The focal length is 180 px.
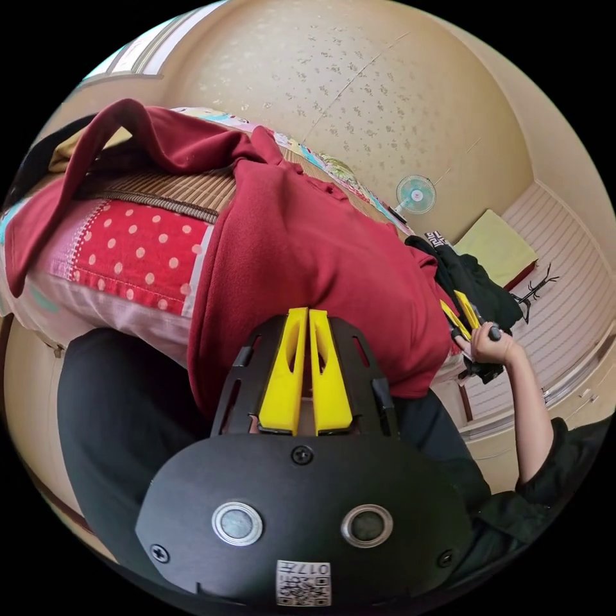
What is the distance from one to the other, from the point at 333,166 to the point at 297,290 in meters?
1.837

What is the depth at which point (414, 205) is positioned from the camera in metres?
1.706

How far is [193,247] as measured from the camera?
16.0 centimetres

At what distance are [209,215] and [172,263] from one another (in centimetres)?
7.6

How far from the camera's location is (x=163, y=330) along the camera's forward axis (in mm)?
167

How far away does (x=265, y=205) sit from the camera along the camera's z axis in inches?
7.58

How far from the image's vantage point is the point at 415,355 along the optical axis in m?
0.377

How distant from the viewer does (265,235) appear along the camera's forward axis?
18.4 centimetres

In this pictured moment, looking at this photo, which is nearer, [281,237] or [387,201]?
[281,237]

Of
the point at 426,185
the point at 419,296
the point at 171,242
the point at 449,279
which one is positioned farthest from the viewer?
the point at 426,185

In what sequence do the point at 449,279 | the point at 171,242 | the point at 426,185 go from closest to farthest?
the point at 171,242
the point at 449,279
the point at 426,185

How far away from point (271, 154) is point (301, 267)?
30.3cm

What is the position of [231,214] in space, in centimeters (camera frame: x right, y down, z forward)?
(-8.9, -11.2, 17.5)

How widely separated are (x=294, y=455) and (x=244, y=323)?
157 mm

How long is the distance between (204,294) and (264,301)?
0.063 metres

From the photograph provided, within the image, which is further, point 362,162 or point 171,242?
point 362,162

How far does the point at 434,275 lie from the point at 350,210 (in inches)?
18.39

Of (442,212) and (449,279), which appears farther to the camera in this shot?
(442,212)

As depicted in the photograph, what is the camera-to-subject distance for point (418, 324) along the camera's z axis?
37.3 centimetres

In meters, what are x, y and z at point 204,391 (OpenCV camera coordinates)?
(-0.146, 0.106, 0.213)

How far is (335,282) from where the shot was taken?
0.824 feet

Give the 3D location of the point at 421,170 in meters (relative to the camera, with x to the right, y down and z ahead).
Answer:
(1.383, -1.790, 1.575)

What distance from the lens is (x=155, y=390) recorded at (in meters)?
0.172
